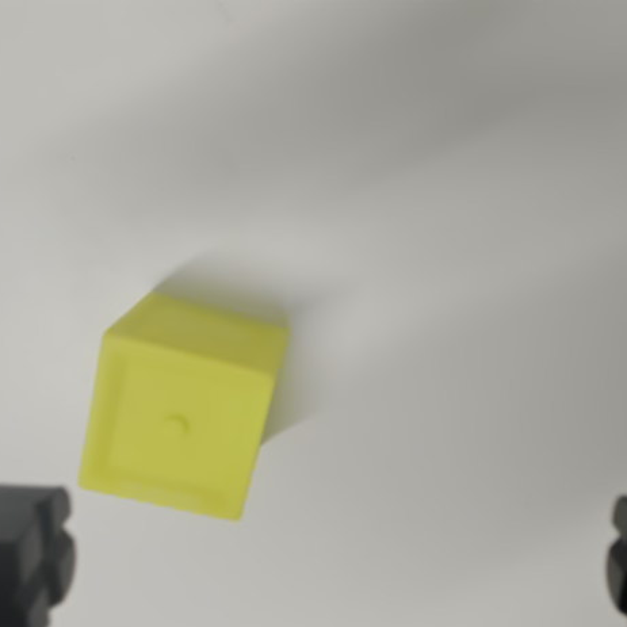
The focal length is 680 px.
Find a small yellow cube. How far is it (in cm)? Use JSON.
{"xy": [188, 369], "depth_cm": 21.2}
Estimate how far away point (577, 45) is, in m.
0.234
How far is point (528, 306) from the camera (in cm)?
26.0
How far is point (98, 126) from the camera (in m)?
0.241
